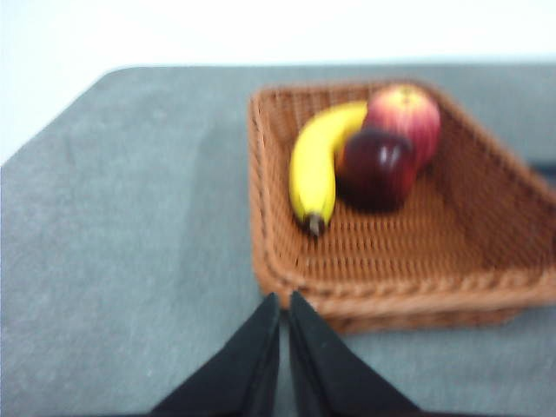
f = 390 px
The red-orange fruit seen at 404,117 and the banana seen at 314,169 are 9.2 cm apart.
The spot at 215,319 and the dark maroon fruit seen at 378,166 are 15.7 cm apart.
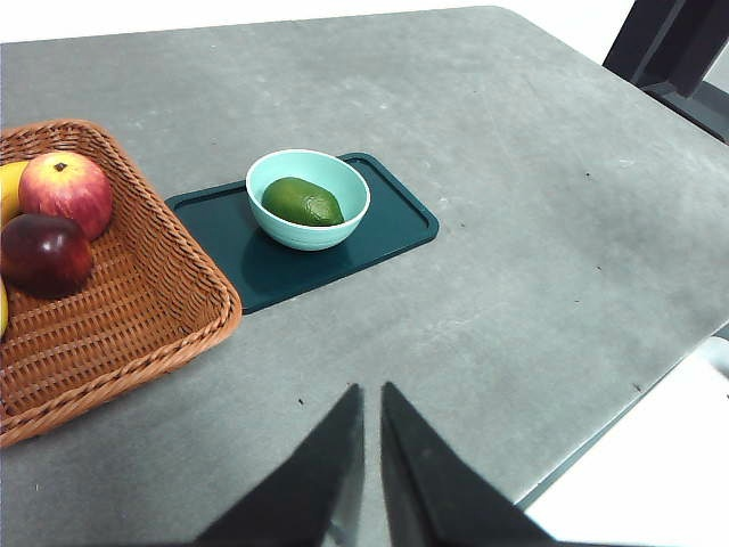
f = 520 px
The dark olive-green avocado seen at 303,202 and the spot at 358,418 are 41.7 cm apart.
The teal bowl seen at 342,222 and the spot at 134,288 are 20.0 cm apart.
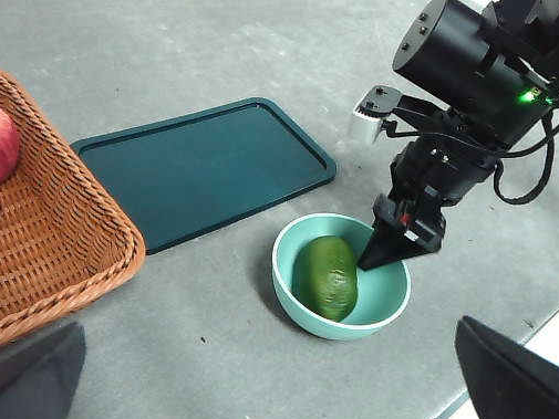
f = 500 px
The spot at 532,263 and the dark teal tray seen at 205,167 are 37.7 cm apart.
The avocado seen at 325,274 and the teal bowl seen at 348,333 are 5.2 cm apart.
